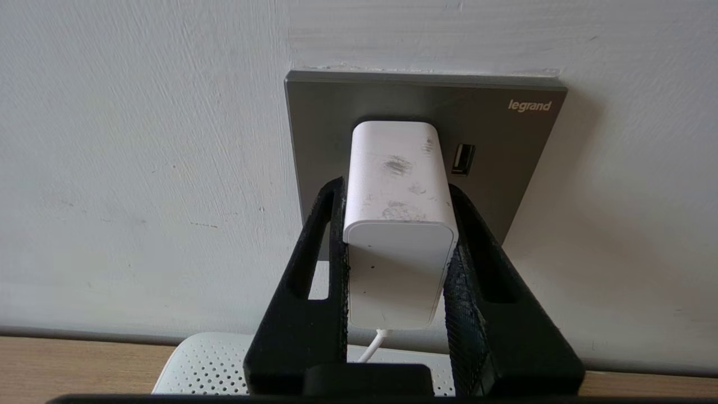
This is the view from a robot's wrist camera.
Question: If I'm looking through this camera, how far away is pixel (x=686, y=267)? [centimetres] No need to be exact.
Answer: approximately 17 centimeters

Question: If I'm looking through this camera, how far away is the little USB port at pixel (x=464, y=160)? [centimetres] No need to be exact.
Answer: approximately 13 centimeters

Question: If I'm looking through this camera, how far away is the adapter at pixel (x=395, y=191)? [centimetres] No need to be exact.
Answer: approximately 10 centimeters

